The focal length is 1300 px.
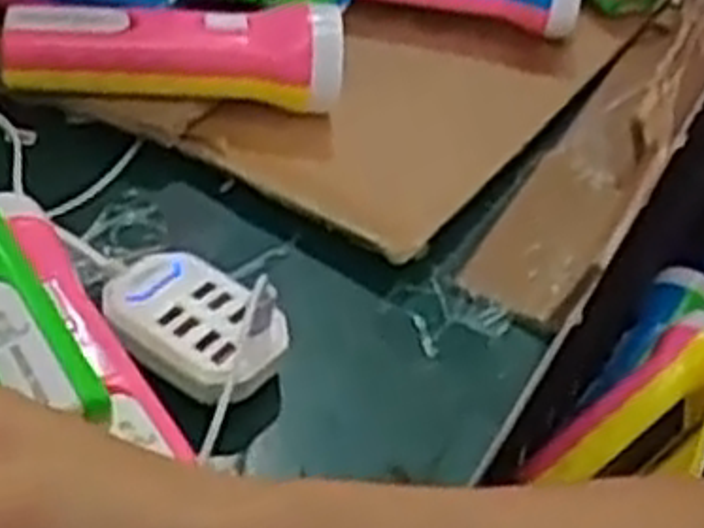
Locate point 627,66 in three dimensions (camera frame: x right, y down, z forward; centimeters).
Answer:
(15.2, -10.9, 72.5)

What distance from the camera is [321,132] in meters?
0.629

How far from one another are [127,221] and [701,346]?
31.3cm

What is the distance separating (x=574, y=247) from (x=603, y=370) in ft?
0.547

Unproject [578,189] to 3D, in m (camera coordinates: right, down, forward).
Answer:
(0.111, -0.037, 0.644)

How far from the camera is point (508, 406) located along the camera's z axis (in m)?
0.545

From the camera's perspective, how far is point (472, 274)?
23.28 inches

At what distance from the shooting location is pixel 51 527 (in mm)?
324

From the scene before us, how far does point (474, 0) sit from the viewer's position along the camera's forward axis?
2.361 feet

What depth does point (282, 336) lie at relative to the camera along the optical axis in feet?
1.698

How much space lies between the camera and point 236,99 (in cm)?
63.0

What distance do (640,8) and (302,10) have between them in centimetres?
23.3

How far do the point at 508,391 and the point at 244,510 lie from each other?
22.1 centimetres

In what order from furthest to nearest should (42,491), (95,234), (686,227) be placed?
(686,227), (95,234), (42,491)

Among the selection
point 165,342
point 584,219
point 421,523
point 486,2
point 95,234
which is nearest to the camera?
point 421,523

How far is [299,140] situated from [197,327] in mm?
146

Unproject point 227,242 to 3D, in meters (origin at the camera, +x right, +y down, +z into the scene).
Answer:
(-0.057, -0.010, 0.589)

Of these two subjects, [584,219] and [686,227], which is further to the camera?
[686,227]

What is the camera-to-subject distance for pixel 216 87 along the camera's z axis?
0.623 metres

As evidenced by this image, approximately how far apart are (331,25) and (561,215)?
0.470 feet

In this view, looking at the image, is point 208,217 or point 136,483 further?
point 208,217

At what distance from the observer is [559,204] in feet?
2.076

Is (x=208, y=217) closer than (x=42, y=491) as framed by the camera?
No
